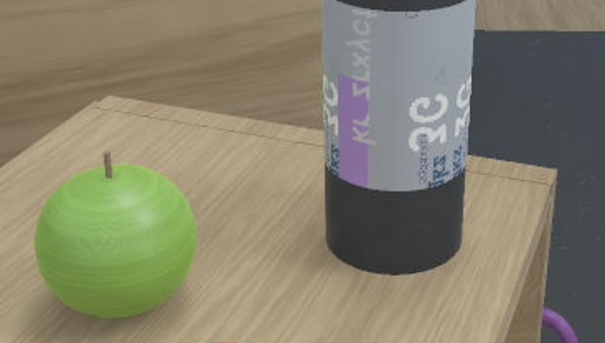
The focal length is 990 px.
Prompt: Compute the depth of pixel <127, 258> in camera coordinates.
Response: 361mm

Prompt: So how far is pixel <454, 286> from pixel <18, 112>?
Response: 490mm

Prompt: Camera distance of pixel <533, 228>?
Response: 437mm

